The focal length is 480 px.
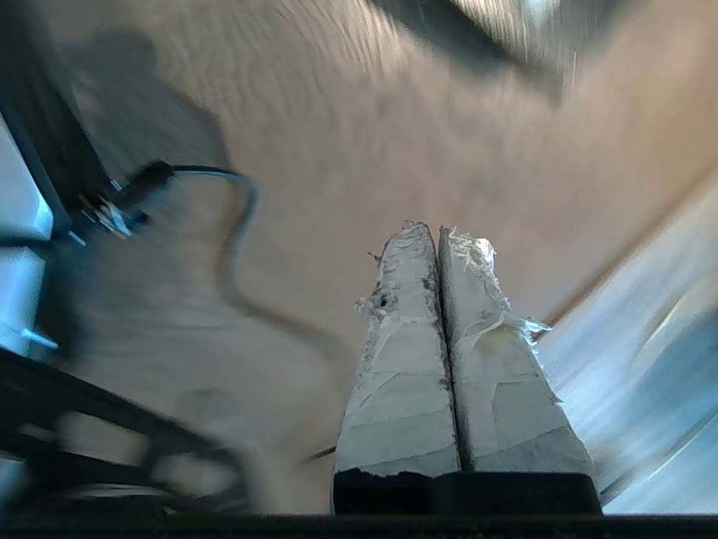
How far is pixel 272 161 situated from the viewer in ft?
1.931

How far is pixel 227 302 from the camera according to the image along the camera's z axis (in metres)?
0.715

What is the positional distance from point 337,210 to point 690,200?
489 millimetres

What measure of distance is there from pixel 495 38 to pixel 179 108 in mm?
355

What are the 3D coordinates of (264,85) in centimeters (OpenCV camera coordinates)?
(-10.3, -20.1, 53.7)

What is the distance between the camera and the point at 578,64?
20.78 inches

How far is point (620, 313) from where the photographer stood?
758 millimetres

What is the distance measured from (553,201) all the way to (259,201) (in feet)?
1.264

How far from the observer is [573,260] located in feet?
2.277

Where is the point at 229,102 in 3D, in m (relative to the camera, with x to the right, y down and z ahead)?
(-0.143, -0.184, 0.547)

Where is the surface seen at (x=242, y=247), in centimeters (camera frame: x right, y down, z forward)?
(-15.5, -2.9, 66.1)

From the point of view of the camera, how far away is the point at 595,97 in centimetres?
55.1

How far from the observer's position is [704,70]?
53.5 cm

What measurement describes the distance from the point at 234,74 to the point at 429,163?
24.3 centimetres

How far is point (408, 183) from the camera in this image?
60.9cm

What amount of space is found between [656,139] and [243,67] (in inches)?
19.88

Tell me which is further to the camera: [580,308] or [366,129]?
[580,308]

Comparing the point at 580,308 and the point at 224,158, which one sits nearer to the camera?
the point at 224,158

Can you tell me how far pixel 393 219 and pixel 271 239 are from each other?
0.164m

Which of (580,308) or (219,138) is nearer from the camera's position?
(219,138)

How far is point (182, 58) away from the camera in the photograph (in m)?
0.519
